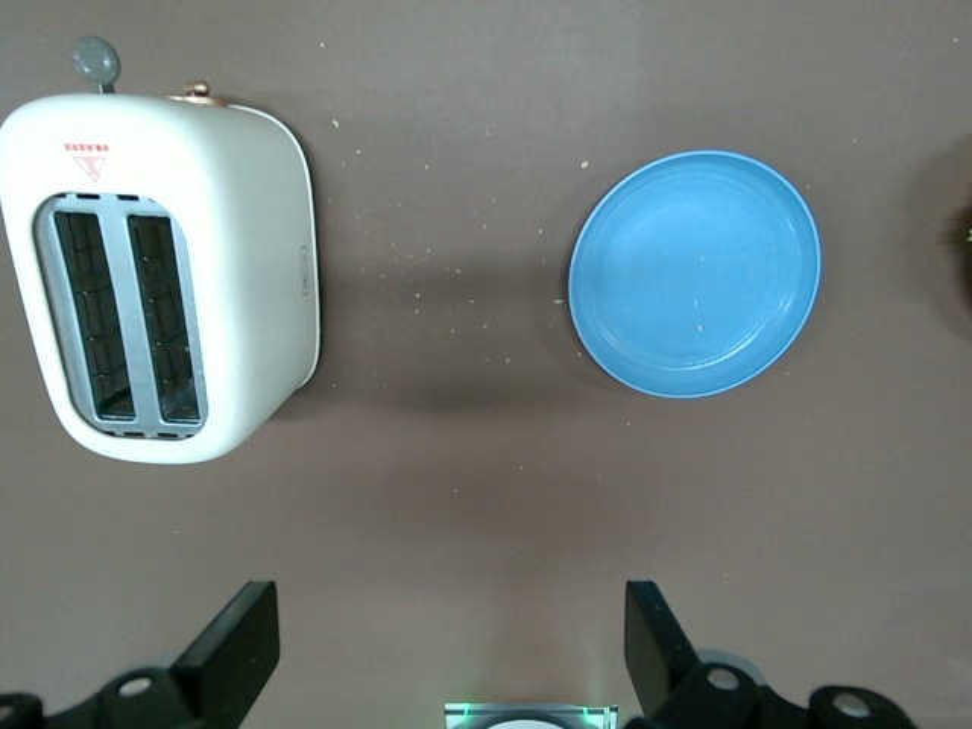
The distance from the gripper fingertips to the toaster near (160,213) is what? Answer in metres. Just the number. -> 0.280
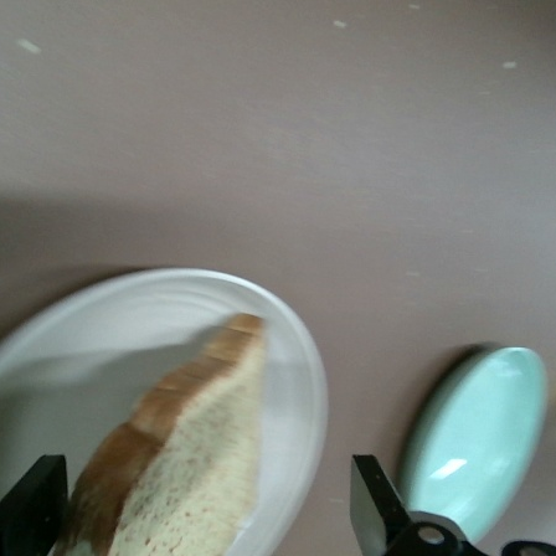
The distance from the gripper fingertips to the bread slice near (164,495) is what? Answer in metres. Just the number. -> 0.020
